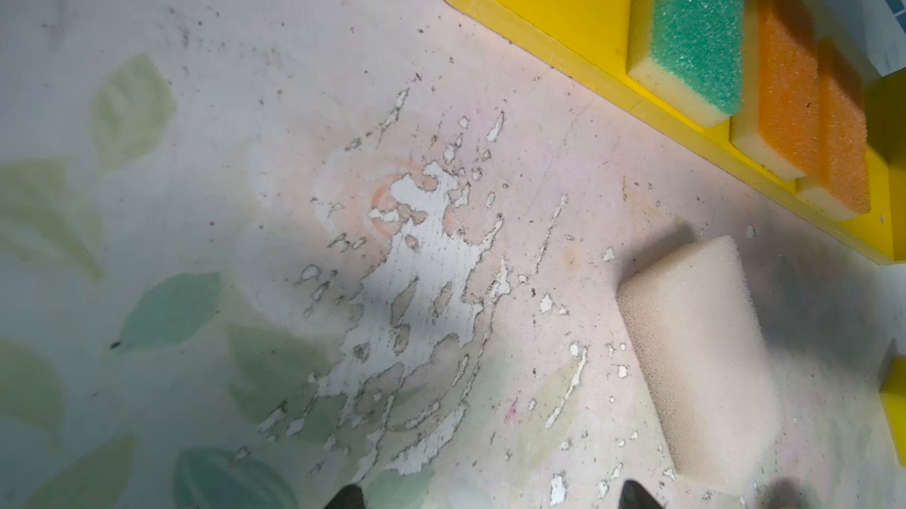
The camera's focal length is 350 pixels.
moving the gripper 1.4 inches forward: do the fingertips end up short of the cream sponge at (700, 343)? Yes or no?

yes

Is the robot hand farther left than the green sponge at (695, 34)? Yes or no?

yes

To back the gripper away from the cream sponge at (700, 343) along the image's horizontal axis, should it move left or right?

left

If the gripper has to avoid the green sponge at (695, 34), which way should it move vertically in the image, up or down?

down

